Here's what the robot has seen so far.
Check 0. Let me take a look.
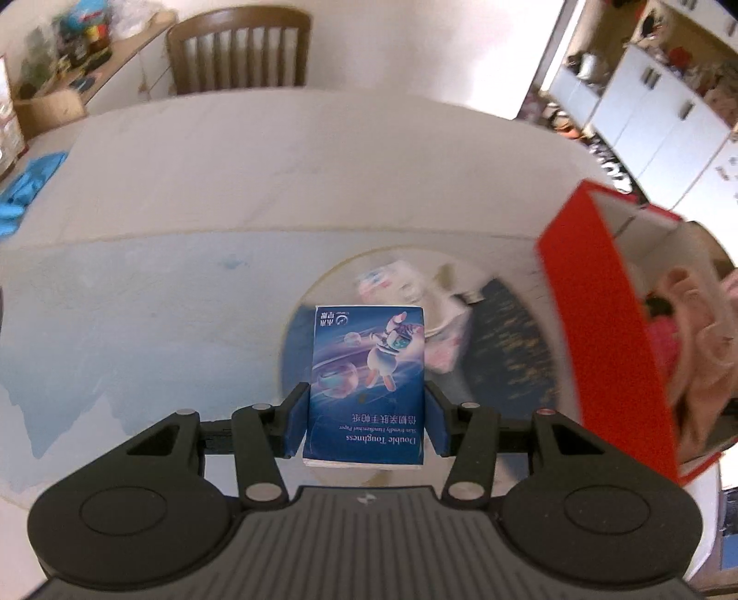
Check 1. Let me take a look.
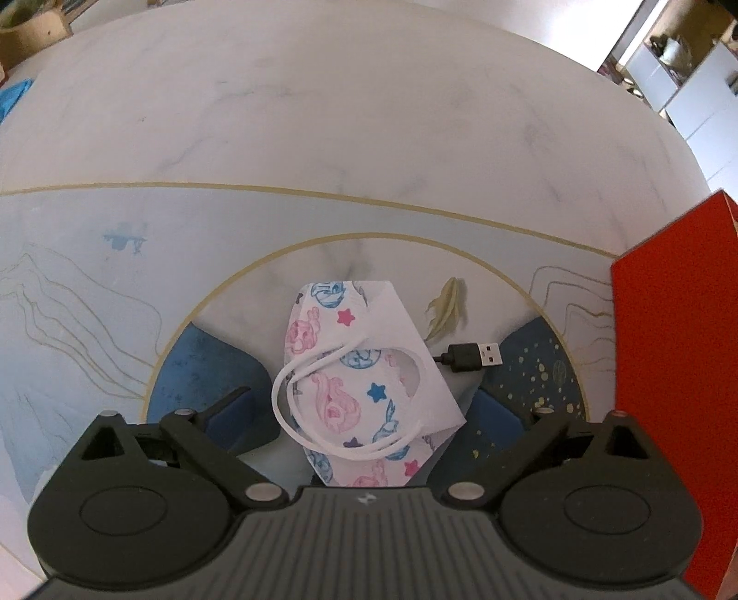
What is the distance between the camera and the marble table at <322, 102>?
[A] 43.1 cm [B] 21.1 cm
B
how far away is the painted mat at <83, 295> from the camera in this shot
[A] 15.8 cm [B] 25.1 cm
A
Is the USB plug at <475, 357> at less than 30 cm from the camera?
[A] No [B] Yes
B
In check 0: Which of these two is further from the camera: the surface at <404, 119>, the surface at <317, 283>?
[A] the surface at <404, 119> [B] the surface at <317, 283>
A
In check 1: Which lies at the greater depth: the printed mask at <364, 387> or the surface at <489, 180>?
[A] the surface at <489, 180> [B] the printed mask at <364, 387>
A
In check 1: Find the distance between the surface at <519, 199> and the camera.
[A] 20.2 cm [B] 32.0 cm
A
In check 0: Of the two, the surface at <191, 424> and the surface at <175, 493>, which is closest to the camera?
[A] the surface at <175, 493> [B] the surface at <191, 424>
A
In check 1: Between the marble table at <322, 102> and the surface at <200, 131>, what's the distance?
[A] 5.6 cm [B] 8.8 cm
B
